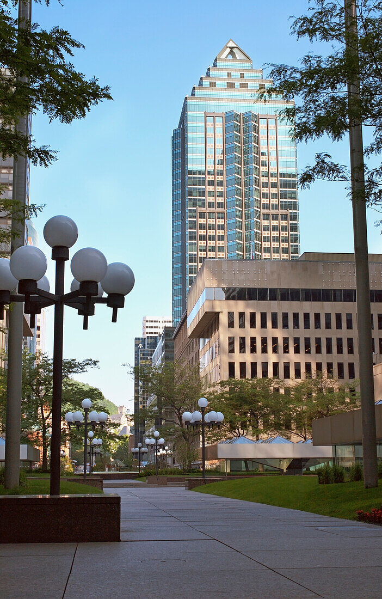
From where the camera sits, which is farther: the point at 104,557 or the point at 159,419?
the point at 159,419

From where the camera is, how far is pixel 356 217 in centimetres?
1998

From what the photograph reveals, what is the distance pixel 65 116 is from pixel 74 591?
8.45 meters

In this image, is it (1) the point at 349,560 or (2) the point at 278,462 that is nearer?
(1) the point at 349,560

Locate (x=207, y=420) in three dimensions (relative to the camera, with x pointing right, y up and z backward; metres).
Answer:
(0.92, -6.94, -38.94)

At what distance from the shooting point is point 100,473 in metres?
75.8

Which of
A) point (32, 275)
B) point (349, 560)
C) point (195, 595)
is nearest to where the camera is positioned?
point (195, 595)

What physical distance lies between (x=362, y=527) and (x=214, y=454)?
29.3 metres

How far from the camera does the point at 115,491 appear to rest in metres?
35.3

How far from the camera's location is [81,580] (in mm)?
6484

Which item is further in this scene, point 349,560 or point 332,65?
point 332,65

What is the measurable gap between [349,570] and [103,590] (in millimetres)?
2608

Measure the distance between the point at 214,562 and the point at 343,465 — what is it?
65.2ft

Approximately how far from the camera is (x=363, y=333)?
19188 mm

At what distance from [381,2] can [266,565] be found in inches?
630

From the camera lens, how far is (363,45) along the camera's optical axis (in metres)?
17.2

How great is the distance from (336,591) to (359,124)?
49.1 feet

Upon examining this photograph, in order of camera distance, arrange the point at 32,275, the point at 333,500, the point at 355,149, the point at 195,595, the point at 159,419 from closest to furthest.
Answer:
the point at 195,595, the point at 32,275, the point at 333,500, the point at 355,149, the point at 159,419

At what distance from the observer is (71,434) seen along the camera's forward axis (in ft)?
177

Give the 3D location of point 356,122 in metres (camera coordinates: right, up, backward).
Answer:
(4.77, 5.10, -19.45)

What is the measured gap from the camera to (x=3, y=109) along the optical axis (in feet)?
37.4

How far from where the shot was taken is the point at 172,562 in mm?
7742

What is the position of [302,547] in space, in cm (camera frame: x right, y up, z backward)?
(150, -332, -905)
